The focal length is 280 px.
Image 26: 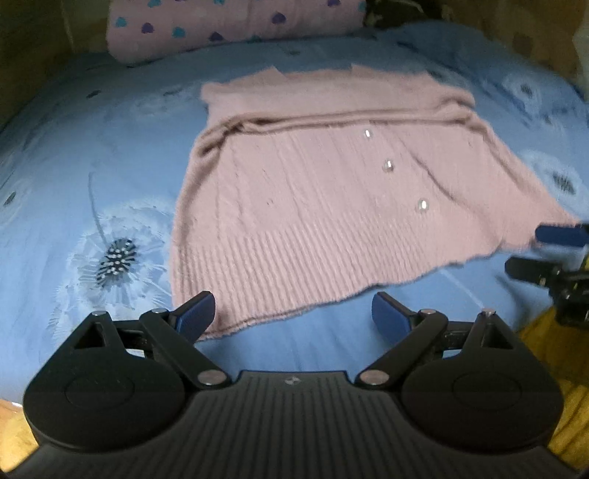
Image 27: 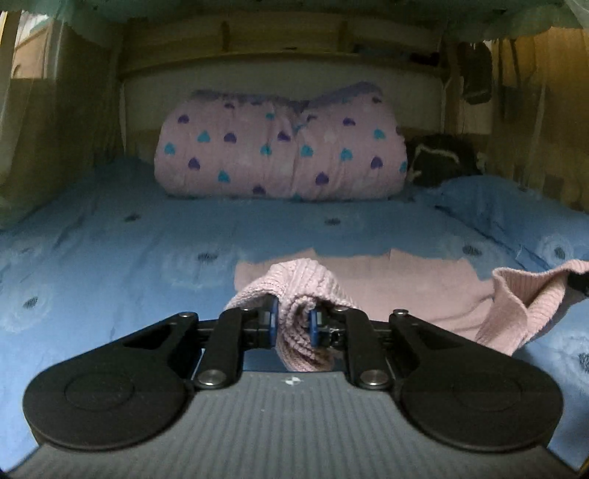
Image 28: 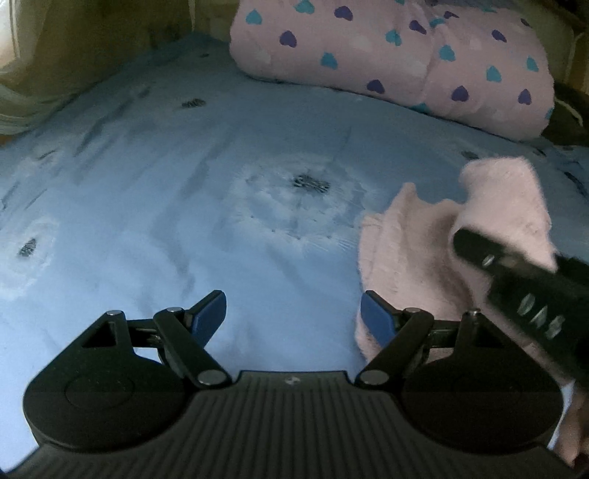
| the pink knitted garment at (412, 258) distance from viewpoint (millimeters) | 238 |
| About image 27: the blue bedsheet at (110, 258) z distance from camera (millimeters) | 512 |
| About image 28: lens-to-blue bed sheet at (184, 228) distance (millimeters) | 279 |
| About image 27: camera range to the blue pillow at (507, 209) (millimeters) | 636 |
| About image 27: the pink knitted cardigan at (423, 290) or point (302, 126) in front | pink knitted cardigan at (423, 290) |
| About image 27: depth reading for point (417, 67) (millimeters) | 1173 |
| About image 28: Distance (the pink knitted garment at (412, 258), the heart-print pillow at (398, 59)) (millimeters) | 482 |
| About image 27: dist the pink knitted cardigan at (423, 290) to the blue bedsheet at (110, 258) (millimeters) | 620 |
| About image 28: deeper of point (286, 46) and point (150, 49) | point (150, 49) |
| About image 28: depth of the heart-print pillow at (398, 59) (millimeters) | 484 |
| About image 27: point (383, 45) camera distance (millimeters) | 1126 |
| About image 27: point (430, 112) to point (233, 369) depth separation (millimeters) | 1289 |
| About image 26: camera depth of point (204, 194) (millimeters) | 258 |
